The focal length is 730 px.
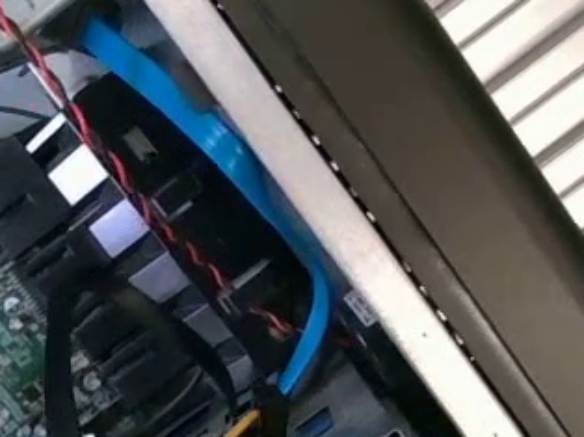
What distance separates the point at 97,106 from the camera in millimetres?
219

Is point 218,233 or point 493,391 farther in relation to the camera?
point 218,233

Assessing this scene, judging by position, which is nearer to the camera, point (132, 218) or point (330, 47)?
point (330, 47)

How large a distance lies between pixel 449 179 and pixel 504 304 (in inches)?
1.17

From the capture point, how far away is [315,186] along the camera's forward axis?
158 millimetres

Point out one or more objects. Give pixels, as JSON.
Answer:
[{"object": "blue cable", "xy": [220, 145]}]

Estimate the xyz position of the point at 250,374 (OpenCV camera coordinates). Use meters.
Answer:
(-0.013, 0.050, 0.230)

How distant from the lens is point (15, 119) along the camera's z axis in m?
0.298

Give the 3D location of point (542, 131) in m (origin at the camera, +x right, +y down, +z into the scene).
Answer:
(0.111, -0.038, 0.344)

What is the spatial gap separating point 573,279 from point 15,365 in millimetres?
232

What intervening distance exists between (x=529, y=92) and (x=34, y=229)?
0.227m

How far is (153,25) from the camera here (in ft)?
0.554

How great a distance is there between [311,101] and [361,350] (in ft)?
0.235

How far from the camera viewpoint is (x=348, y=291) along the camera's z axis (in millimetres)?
193

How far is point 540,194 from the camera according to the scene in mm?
167

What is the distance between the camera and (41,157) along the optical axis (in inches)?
8.82

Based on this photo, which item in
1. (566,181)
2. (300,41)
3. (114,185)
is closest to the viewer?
(300,41)

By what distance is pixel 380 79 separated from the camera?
0.157 meters
